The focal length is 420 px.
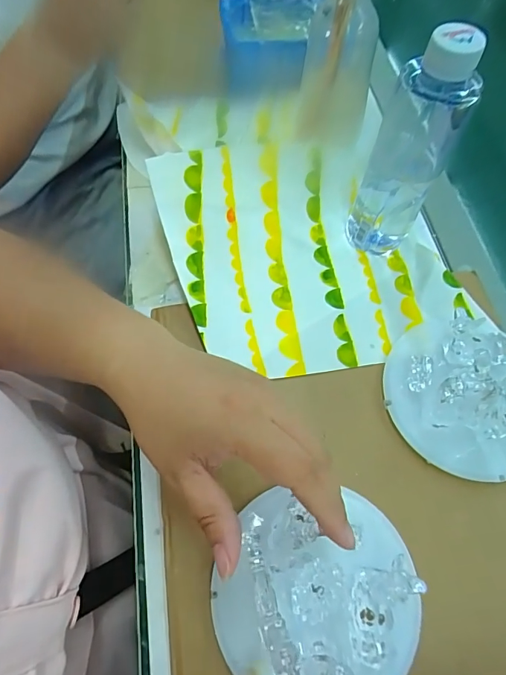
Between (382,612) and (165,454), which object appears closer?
(165,454)

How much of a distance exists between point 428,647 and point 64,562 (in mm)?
231

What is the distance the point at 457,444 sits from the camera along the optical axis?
306mm

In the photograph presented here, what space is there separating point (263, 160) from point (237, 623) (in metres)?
0.357

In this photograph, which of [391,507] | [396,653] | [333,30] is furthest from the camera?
[333,30]

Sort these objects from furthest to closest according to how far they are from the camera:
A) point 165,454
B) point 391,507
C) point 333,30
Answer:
point 333,30 > point 391,507 > point 165,454

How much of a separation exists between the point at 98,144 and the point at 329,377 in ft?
1.578

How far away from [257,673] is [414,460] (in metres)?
0.175

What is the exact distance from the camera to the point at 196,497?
20.5 cm

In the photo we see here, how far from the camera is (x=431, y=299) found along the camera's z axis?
371 mm

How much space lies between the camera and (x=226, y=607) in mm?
260

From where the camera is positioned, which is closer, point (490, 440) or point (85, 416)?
point (490, 440)

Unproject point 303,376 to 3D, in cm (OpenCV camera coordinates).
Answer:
(4.1, 3.1, 33.5)

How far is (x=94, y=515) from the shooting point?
1.107 ft

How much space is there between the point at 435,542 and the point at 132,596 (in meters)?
0.233

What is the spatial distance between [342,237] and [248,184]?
10.4 cm

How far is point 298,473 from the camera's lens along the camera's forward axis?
0.619ft

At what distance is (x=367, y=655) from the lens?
24.4cm

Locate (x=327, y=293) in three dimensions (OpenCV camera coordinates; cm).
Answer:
(6.7, -3.9, 37.1)

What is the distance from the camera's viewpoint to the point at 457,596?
11.12 inches

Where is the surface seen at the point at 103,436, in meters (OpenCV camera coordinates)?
(-0.146, 0.097, 0.406)

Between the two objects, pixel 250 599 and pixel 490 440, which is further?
pixel 490 440

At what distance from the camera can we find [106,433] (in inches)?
15.96
